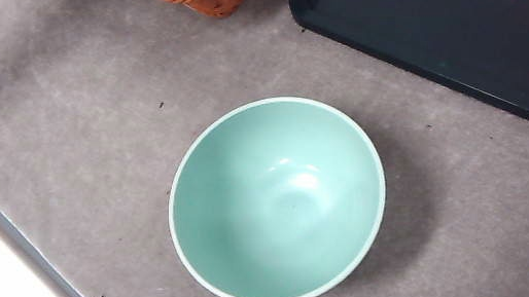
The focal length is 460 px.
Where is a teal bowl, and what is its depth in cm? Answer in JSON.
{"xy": [276, 200], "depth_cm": 30.1}
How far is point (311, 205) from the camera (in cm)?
29.3
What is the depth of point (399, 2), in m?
0.315
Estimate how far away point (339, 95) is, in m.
0.316
